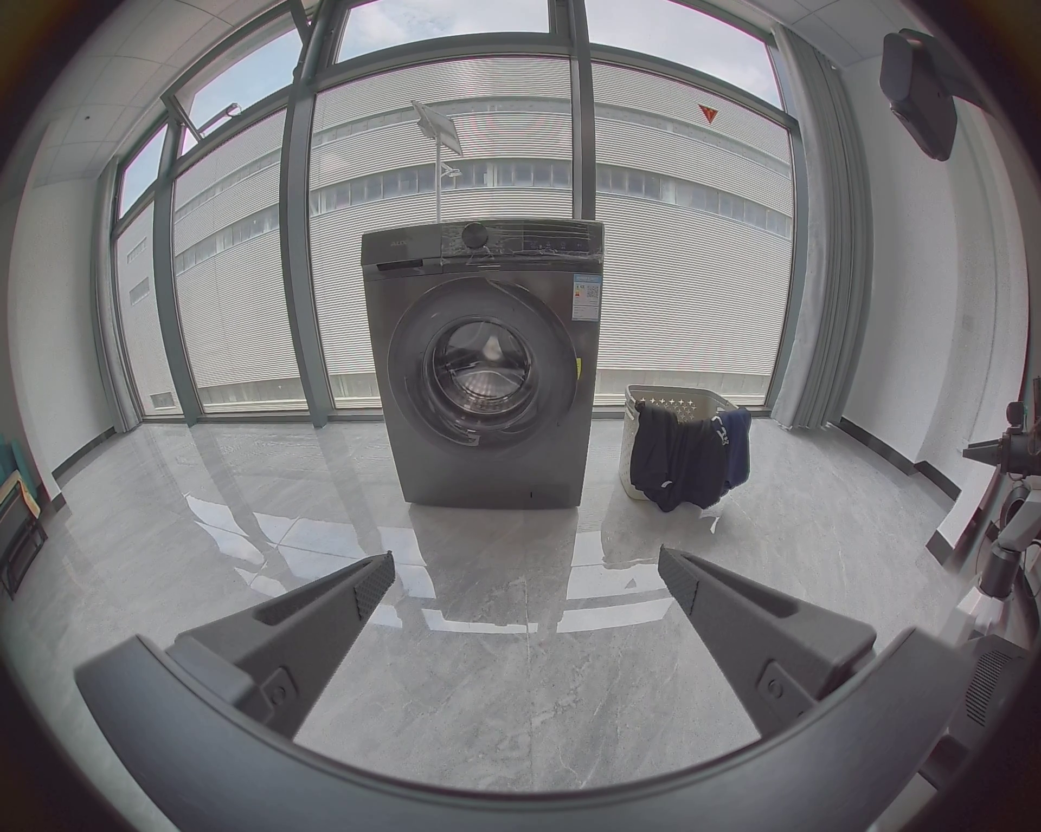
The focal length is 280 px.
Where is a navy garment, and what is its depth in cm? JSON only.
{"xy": [735, 420], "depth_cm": 74.1}
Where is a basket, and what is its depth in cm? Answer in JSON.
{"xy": [692, 403], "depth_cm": 99.7}
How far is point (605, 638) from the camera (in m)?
0.510
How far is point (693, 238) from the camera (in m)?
1.214
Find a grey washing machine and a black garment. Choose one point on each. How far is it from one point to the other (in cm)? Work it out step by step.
Grey washing machine: pixel (482, 313), depth ≈ 64.6 cm
Black garment: pixel (678, 463), depth ≈ 79.2 cm
Difference in the image plane ≈ 69.5 cm
Depth difference = 79.2 − 64.6 = 14.6 cm
Straight-line distance = √(difference in the image plane² + depth difference²) = √(69.5² + 14.6²) = 71.0 cm
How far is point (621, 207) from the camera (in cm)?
116.3
